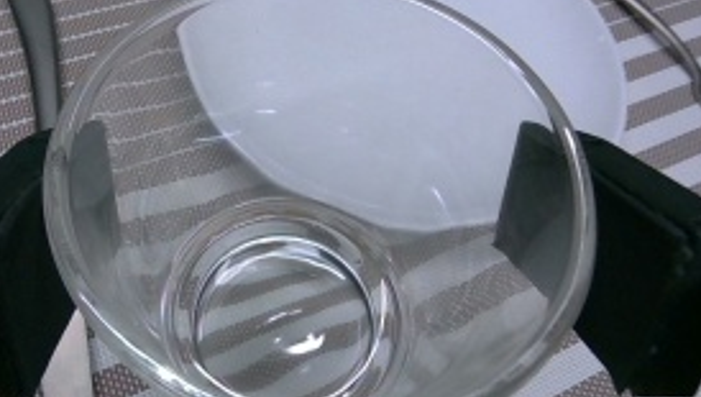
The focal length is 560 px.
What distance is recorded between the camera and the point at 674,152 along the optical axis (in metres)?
0.275

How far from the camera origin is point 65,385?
169 mm

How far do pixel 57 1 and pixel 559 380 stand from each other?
265mm

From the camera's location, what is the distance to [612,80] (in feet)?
0.861

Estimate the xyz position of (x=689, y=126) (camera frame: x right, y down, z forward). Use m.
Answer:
(0.160, -0.035, 0.286)

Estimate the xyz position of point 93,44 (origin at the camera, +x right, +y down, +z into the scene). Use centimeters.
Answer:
(-11.6, -6.9, 23.6)

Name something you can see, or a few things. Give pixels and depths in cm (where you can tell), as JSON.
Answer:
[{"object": "clear glass tumbler", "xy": [315, 216]}, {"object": "fork", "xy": [666, 32], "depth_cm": 30.7}, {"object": "knife", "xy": [34, 24], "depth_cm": 22.4}]

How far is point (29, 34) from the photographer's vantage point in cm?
22.2

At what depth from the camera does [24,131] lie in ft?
0.685

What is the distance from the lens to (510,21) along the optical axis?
0.946 ft

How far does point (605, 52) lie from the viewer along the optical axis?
271mm

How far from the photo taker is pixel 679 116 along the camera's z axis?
0.944 feet
